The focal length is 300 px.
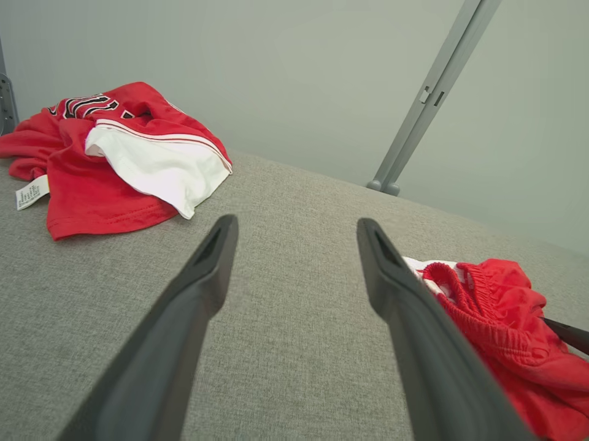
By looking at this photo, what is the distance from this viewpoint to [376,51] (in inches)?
22.00

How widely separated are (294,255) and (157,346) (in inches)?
8.25

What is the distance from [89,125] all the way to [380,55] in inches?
20.32

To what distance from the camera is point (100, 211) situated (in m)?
0.229

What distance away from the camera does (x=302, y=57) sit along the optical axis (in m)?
0.552

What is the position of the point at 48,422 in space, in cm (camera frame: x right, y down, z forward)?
(-12.1, 10.0, 13.9)

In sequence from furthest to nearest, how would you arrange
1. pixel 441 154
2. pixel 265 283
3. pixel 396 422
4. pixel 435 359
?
1. pixel 441 154
2. pixel 265 283
3. pixel 396 422
4. pixel 435 359

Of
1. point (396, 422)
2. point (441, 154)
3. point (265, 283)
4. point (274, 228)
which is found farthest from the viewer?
point (441, 154)

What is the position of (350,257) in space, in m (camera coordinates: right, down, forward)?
(0.054, 0.036, 0.292)

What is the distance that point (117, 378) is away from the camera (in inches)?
2.24

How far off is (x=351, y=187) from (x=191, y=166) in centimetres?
23.3

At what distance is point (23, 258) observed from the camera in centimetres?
19.3

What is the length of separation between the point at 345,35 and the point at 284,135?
22.3 centimetres

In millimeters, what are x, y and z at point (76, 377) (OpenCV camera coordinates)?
(-117, 85, 156)

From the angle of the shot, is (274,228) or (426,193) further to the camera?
(426,193)

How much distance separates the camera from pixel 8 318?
0.164 meters

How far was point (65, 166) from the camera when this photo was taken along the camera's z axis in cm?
24.0

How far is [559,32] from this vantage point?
53.9cm

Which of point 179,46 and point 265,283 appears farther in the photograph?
point 179,46

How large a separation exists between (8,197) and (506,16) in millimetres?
784

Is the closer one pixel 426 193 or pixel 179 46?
pixel 179 46

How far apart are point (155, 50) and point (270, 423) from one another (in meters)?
0.622

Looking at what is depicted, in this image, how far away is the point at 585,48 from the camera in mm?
551
